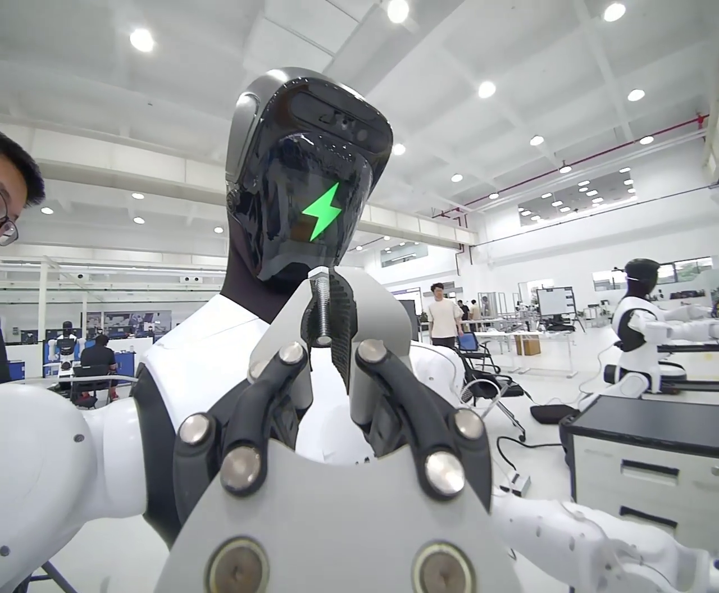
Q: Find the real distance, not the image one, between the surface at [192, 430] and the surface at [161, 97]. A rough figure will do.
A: about 17 feet
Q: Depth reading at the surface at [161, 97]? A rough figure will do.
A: about 12 feet
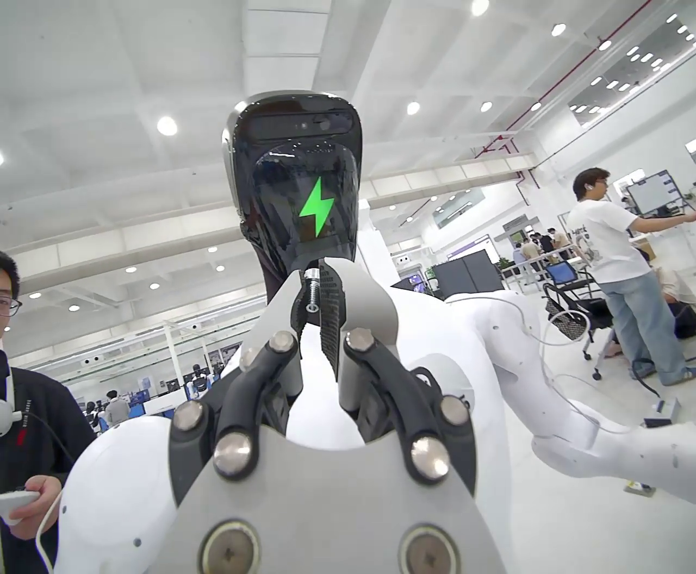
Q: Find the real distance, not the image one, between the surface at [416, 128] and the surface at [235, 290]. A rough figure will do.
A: about 19 feet
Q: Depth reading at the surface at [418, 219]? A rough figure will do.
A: about 23 feet
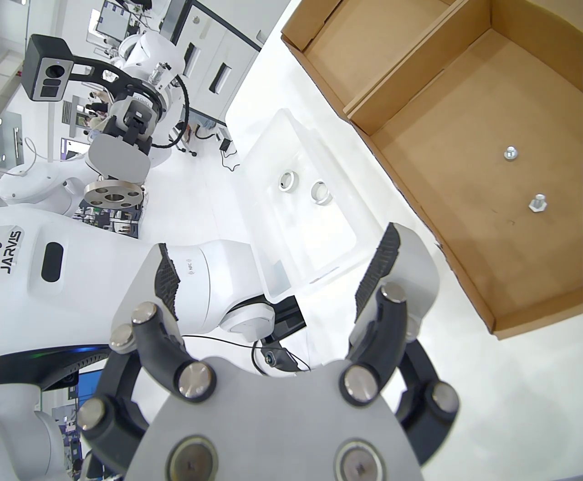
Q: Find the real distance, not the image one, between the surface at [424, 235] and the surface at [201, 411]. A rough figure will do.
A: about 1 foot
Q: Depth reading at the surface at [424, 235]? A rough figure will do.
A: about 1 foot
